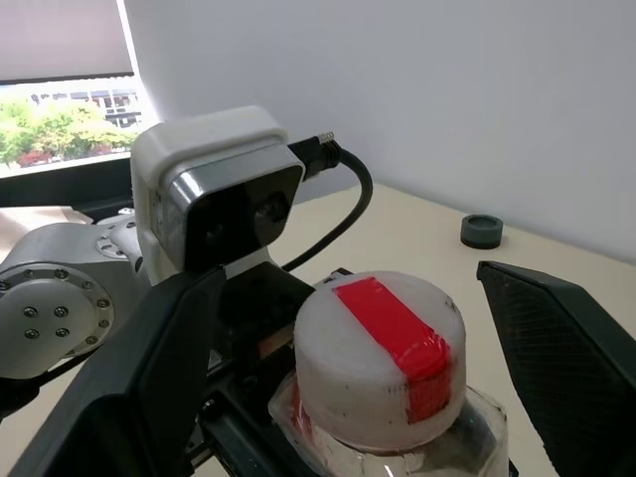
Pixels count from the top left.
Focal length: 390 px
1. What's nearer the camera in this picture, the spot at pixel (18,386) or the spot at pixel (385,423)?
spot at pixel (385,423)
2. What's nearer the camera in this picture, the spot at pixel (208,147) or the spot at pixel (180,347)?
spot at pixel (180,347)
3. What's nearer the camera in this picture, the spot at pixel (425,361) or the spot at pixel (31,324)?
spot at pixel (425,361)
4. How far are the spot at pixel (208,147) and the spot at pixel (425,361) from each other? (in cm) Roughly is fine. Leave out the unit.
8
5. Any idea how far the spot at pixel (31,324) is from the spot at pixel (385,423)? (in cm) Roughly is fine. Leave out the unit.
19
6. Need depth of the spot at pixel (405,315) from the camera. (in cm) Roughly is fine. Leave out the unit.
9
7. How far is the spot at pixel (18,386) away from the spot at pixel (405,315)? (in cm) Roughly is fine. Leave out the unit.
22
